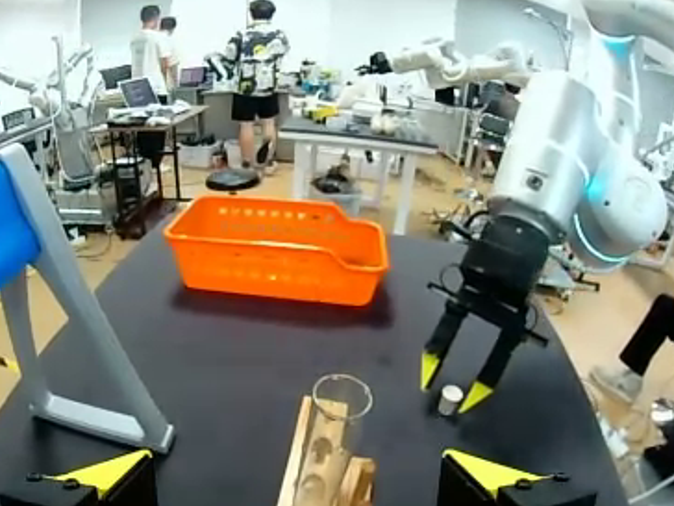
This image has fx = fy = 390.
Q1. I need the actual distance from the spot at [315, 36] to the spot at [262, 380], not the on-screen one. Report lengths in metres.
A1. 5.05 m

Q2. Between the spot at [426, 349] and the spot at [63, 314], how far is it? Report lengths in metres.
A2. 1.84 m

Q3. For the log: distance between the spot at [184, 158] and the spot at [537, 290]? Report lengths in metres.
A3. 3.22 m

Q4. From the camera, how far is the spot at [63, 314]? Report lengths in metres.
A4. 1.55 m

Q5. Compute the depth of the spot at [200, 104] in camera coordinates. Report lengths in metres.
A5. 3.71 m

